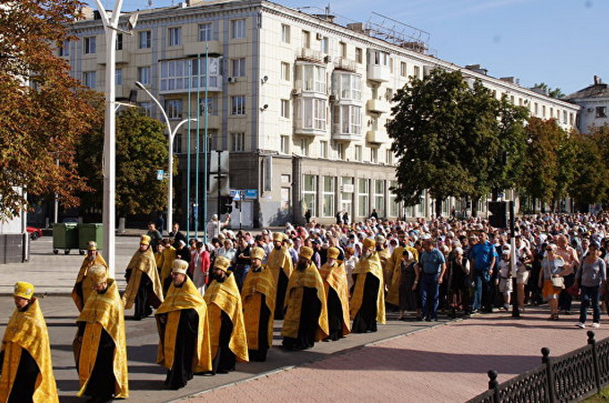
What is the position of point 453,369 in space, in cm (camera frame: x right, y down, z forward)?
(220, 248, 1158)

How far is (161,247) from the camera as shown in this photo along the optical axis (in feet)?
58.5

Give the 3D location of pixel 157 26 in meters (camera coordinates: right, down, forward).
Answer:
(-11.28, -13.40, 59.94)

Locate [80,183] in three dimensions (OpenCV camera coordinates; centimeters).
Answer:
(-650, -53, 2267)

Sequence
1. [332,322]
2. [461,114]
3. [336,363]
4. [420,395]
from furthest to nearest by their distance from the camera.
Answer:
[461,114], [332,322], [336,363], [420,395]

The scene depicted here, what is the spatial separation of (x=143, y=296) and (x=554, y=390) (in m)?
9.50

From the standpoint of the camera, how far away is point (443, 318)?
17141mm

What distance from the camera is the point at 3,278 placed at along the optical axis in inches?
932

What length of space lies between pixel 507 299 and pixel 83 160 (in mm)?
37503

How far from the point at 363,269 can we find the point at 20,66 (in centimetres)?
1102

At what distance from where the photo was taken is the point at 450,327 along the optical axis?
15797 mm

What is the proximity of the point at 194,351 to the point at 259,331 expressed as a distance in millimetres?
1937

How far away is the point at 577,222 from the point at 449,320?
2186cm

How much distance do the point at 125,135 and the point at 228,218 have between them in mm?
24968

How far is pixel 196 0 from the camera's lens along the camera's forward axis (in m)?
61.4

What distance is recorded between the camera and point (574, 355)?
29.9 ft

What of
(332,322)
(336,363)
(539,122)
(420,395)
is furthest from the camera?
(539,122)

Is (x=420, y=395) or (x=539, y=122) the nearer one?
(x=420, y=395)

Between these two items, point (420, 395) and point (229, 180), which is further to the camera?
point (229, 180)

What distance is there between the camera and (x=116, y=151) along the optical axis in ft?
167

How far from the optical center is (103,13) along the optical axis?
17766mm

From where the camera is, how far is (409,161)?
49.1 metres
